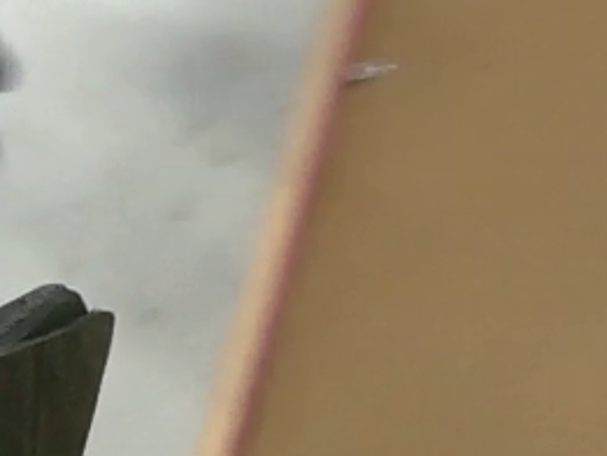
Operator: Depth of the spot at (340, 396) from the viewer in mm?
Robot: 386
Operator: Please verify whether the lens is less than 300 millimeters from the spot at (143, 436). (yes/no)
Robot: no
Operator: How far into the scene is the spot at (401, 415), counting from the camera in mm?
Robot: 370
